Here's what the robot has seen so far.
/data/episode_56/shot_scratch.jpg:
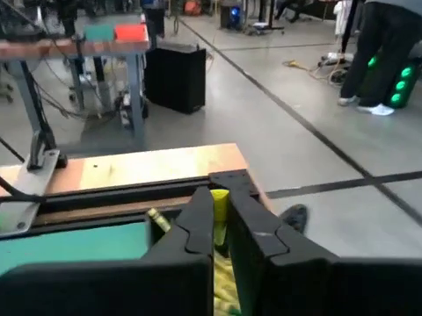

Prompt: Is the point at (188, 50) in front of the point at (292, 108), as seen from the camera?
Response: Yes.

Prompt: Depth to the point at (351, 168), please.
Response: 1.85 m.

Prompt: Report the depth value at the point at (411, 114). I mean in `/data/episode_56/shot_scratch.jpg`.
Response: 2.57 m.

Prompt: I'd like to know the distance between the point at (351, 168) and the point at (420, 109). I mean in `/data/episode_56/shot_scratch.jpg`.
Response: 1.37 m.

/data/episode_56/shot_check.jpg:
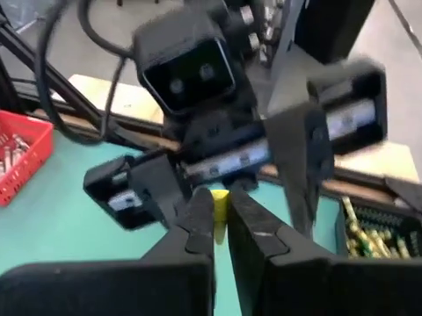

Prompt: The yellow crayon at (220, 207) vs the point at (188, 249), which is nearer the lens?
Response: The point at (188, 249).

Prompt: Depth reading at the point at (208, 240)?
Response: 0.07 m.

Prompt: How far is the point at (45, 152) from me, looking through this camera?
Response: 0.46 m.

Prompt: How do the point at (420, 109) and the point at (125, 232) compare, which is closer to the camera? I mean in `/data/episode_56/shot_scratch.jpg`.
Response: The point at (125, 232).

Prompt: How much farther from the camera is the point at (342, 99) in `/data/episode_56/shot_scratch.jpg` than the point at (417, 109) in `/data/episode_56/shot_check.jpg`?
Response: 0.67 m.

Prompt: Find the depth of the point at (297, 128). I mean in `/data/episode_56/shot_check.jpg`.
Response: 0.14 m.

